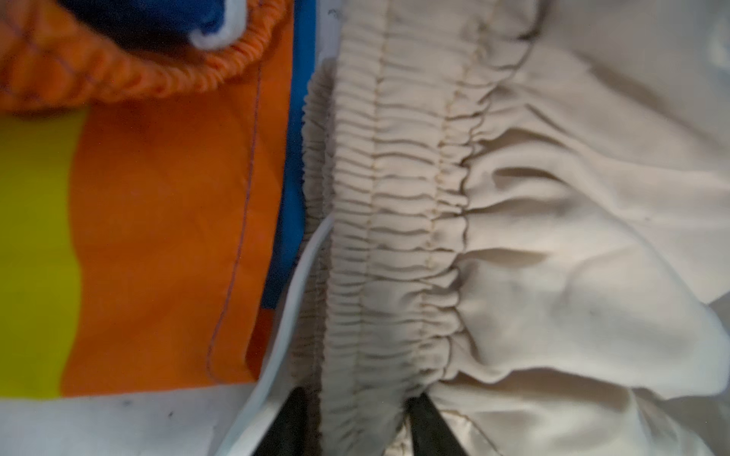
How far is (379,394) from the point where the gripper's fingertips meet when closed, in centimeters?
1.5

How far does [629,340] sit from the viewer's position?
95mm

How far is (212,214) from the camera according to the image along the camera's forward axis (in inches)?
2.87

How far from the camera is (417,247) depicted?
0.084 meters

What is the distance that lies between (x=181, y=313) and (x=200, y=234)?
2.2cm

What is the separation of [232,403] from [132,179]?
7.8 cm

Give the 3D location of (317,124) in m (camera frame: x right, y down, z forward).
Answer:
(-0.014, -0.039, 0.088)

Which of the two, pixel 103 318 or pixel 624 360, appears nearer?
pixel 103 318

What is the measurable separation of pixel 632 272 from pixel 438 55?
0.331ft

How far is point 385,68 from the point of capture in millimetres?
73

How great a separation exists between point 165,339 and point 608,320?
0.150 meters

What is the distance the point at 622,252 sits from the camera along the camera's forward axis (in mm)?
93

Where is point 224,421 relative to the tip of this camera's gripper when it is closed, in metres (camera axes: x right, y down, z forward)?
(-0.048, 0.010, 0.001)

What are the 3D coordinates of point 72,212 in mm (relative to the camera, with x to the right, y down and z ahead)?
(-66, -8, 60)

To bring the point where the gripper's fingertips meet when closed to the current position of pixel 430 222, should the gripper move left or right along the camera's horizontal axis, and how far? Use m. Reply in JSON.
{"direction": "right", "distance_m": 0.025}

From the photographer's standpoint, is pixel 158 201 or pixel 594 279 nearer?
pixel 158 201

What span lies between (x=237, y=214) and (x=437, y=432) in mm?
80

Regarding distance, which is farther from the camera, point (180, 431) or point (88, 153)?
point (180, 431)

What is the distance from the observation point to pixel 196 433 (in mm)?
92

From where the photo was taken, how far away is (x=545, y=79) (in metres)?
0.075

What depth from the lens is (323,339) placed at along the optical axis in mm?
82

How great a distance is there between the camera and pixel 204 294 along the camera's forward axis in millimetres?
75

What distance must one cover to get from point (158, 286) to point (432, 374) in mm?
90

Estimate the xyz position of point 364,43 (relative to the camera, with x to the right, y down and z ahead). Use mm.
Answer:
(2, -53, 72)
